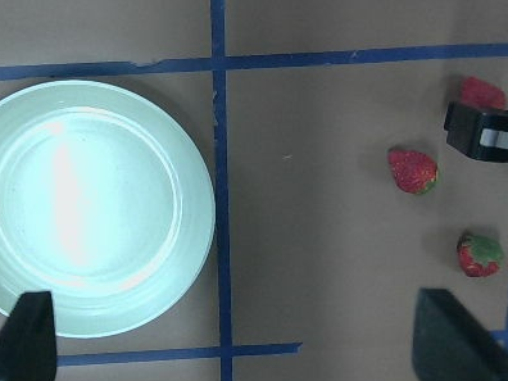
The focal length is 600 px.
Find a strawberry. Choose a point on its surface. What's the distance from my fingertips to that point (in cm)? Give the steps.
Where the fingertips would meet: pixel (233, 306), depth ~ 15.9 cm
Strawberry: pixel (414, 169), depth ~ 43.7 cm
Forward = object depth - fingertip depth = 43.7 - 15.9 = 27.8 cm
Right of the fingertips ~ 15.2 cm
Down from the fingertips ~ -3.2 cm
Total distance = sqrt(forward**2 + right**2 + down**2) = sqrt(27.8**2 + 15.2**2 + (-3.2)**2) = 31.8 cm
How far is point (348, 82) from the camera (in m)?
0.45
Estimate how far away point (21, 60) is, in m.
0.43
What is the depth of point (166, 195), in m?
0.45
